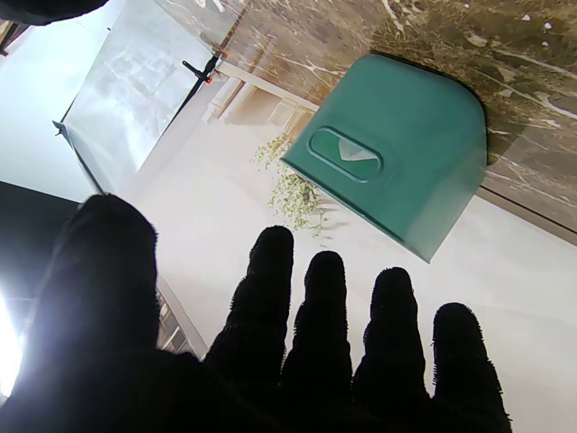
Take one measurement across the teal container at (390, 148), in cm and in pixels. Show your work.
True size ≈ 14.3 cm
Edges: (354, 211), (446, 78)
Size in the image = √((446 − 354)² + (211 − 78)²) = 162 px
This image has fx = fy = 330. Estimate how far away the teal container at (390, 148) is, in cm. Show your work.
Depth = focal length × true size / size in the image = 330 × 14.3 / 162 = 29.1 cm
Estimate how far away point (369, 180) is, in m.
0.29
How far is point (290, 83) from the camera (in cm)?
68.4
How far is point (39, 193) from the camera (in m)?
3.17
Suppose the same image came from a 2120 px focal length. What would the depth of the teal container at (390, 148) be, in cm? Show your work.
Depth = focal length × true size / size in the image = 2120 × 14.3 / 162 = 187.1 cm
